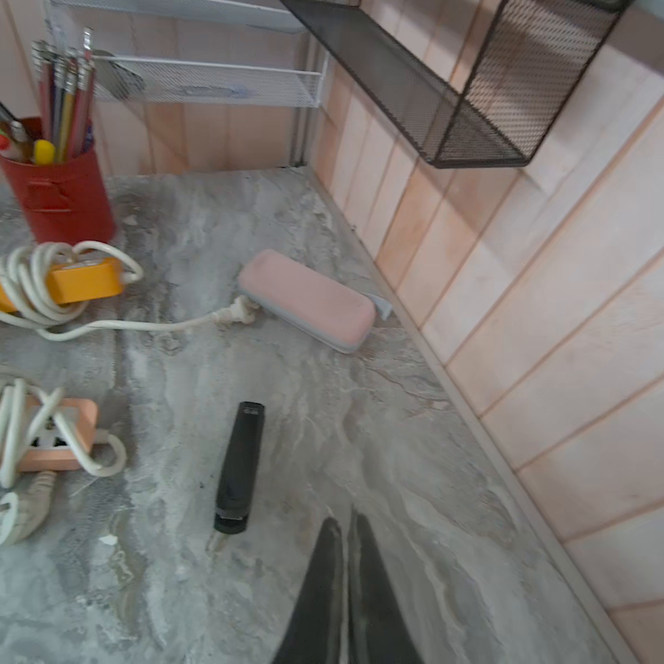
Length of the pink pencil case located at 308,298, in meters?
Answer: 0.170
